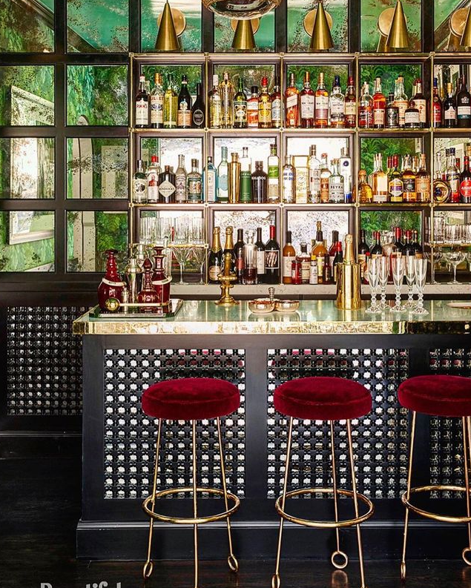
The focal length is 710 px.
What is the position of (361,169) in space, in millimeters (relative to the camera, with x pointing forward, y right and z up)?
(4967, 885, 875)

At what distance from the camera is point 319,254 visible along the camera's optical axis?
486cm

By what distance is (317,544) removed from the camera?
3180 mm

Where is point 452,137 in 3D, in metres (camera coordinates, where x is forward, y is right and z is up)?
(4.94, 1.51, 1.09)

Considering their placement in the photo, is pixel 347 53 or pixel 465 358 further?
pixel 347 53

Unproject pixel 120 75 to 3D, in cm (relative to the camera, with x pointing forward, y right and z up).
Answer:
(476, -77, 147)

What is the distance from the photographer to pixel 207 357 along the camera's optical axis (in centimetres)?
319

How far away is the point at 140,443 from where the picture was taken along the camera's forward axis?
3.22 meters

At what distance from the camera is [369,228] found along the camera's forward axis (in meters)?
5.09

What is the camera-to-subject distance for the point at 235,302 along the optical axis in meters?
3.64

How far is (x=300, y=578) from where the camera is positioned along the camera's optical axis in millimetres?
2970

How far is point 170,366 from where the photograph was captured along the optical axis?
3.21 m

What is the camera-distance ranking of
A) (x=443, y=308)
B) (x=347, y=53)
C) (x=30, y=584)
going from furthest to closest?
(x=347, y=53)
(x=443, y=308)
(x=30, y=584)

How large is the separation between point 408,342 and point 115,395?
4.39 ft

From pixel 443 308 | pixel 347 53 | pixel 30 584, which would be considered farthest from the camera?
pixel 347 53

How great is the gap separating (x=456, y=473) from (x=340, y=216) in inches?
91.9

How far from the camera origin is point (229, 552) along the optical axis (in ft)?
10.2

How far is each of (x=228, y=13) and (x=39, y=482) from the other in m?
2.81

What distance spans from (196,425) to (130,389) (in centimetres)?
37

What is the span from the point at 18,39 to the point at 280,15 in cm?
174

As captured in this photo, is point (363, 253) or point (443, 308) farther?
point (363, 253)

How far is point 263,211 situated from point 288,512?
2441 mm
